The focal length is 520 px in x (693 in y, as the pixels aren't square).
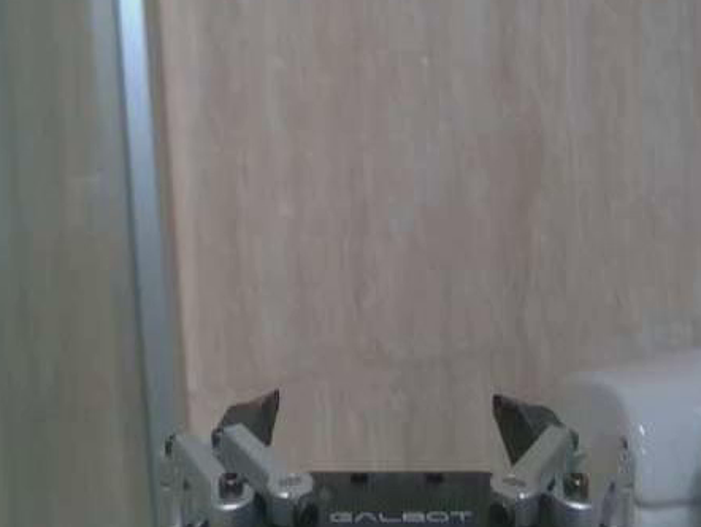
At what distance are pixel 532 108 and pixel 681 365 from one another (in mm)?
236

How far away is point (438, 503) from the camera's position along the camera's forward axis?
133 millimetres

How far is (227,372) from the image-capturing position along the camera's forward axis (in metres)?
0.503

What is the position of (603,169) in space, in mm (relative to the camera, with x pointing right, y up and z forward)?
(276, 77, 546)

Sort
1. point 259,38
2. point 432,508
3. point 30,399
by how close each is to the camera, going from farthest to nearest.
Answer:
point 259,38 > point 30,399 > point 432,508

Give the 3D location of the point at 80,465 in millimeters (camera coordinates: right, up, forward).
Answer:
(-231, -130, 450)

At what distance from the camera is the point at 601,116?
0.545 metres

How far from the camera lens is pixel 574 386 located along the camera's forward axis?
47.6 cm

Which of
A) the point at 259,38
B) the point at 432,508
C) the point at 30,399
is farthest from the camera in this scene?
the point at 259,38

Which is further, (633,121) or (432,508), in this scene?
(633,121)

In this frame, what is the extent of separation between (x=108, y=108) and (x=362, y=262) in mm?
254

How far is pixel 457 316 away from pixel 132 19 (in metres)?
0.373

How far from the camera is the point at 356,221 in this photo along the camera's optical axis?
517 millimetres

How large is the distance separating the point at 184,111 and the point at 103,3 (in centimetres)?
9.5

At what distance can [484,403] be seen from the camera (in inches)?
20.95

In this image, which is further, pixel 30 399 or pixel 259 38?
pixel 259 38

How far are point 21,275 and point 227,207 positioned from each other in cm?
17.8

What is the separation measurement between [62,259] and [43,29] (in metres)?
0.150

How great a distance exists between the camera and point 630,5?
1.795 ft

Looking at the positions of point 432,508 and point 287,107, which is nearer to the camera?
point 432,508

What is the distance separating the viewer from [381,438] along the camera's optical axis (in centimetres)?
51.8

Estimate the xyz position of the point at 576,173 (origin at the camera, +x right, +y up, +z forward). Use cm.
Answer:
(24.5, 7.2, 54.3)

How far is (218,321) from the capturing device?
50.3cm
